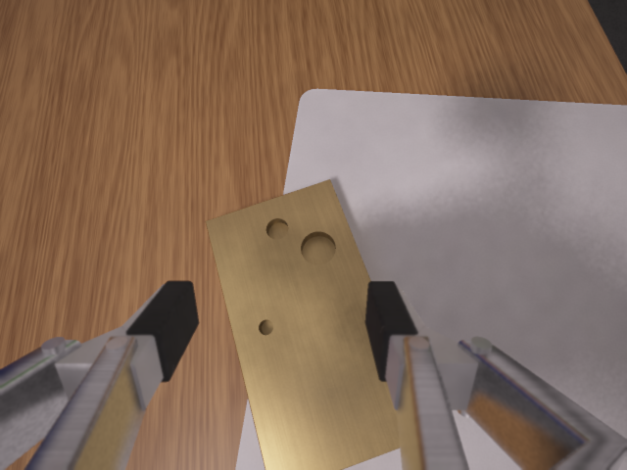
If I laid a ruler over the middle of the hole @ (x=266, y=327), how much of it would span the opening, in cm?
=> 0.8 cm
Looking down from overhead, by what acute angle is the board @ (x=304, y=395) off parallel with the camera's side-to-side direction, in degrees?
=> 71°
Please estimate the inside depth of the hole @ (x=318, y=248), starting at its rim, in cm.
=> 0.8 cm
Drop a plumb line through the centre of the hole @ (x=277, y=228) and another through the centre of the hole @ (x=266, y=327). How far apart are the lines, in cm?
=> 5.3 cm
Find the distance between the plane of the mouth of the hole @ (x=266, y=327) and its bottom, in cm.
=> 0.7 cm
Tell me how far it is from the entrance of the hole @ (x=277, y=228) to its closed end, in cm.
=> 0.7 cm
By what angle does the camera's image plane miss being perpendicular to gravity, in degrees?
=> 19°
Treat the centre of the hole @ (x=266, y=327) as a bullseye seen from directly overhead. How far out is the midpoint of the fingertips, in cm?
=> 1.8 cm
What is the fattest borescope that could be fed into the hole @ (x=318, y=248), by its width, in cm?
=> 1.9 cm
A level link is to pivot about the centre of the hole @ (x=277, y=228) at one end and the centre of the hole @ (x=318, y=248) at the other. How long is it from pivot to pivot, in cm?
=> 2.5 cm
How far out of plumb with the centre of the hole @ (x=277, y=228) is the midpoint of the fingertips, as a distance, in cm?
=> 4.9 cm
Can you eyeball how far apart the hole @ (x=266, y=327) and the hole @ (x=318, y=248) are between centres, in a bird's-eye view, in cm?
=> 4.9 cm
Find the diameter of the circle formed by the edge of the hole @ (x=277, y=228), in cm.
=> 1.2 cm
